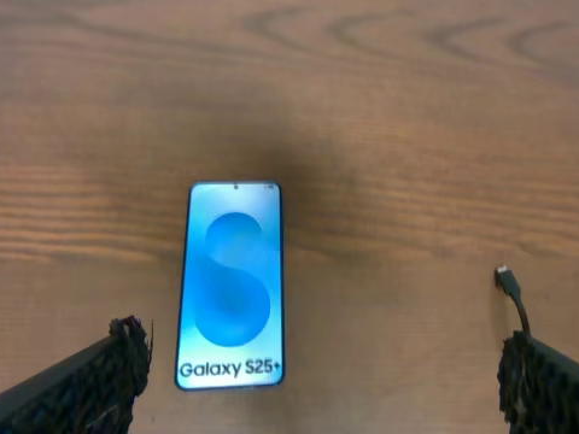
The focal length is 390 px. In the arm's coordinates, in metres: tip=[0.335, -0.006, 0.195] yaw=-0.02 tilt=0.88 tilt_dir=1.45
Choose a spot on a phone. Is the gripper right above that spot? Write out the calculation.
Phone: at (230, 309)
Going straight down, the gripper lands at: (287, 379)
Offset right in the picture ≈ -0.044 m
Offset up in the picture ≈ 0.047 m
Picture right, in the arm's axes = (cos(yaw), sin(yaw)) = (cos(-0.02), sin(-0.02)) = (1.000, -0.020)
Picture up, in the arm's axes = (-sin(yaw), cos(yaw)) = (0.020, 1.000)
Move = offset right × picture right + offset up × picture up = -0.044 × (1.000, -0.020) + 0.047 × (0.020, 1.000) = (-0.043, 0.048) m
Target = tip + move = (0.335, -0.006) + (-0.043, 0.048) = (0.292, 0.042) m
Length of the move = √((-0.043)² + 0.048²) = 0.064 m
Lined up (within 0.02 m)? 0.064 ≥ 0.02, so no
